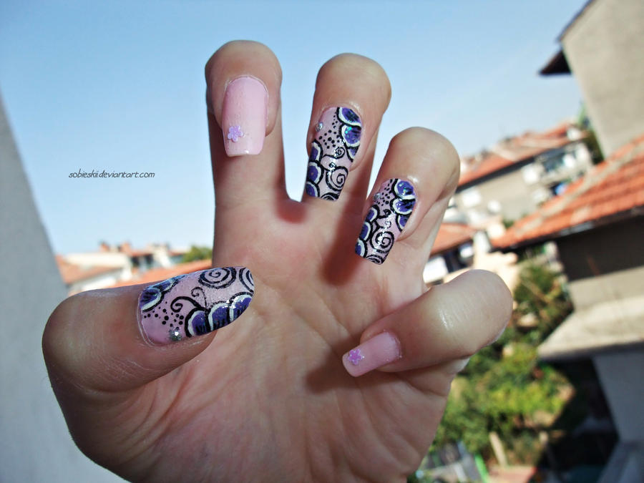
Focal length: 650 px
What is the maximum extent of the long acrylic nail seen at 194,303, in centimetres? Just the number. 2.2
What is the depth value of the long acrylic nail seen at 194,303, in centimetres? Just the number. 11.8
